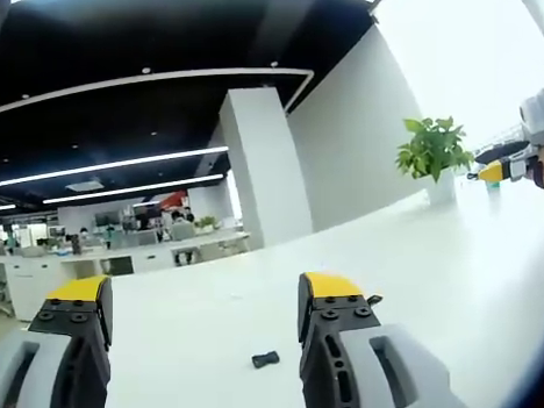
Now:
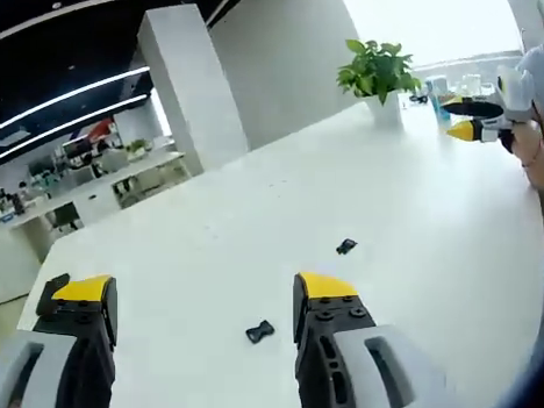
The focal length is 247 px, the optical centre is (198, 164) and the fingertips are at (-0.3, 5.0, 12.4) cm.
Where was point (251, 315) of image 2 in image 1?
[264, 347]
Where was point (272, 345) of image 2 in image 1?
[276, 370]
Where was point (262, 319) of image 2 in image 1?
[270, 350]
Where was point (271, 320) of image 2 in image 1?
[278, 351]
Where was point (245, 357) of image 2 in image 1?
[246, 378]
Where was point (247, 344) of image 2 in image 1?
[251, 369]
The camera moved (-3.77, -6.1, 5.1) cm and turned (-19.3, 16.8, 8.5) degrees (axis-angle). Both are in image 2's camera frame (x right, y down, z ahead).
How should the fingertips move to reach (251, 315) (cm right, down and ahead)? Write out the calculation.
Same point in image 1: (264, 347)
Lens distortion: too large to triangulate
Estimated depth ≈ 25.5 cm
Right of the camera ≈ 6.4 cm
Down from the camera ≈ 18.4 cm
Offset = (right, down, depth) - fingertips = (6.4, 18.4, 25.5) - (-0.3, 5.0, 12.4) = (6.7, 13.4, 13.1) cm
Between the fingers? no
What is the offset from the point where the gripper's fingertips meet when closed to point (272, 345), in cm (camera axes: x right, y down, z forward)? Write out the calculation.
Same point in image 1: (276, 370)
Lens distortion: large, but it mostly cancels out here
Without the rotation = (276, 370) rotated by (19.3, -16.8, -8.5) degrees = (212, 245)
Parallax in y = 245 - 345 = -100 px
Pixels from centre = 245 - 164 = 81 px
Depth = (focal length × move down - pixels from centre × move ahead) / parallax = (247 × (-6.1) - 81 × 5.1) / (-100) = (-1506.7 - 413.1) / (-100) = -1919.8 / (-100) = 19.2 cm
Right of the camera ≈ 7.5 cm
Down from the camera ≈ 18.4 cm
Offset = (right, down, depth) - fingertips = (7.5, 18.4, 19.2) - (-0.3, 5.0, 12.4) = (7.8, 13.4, 6.8) cm
Between the fingers? no
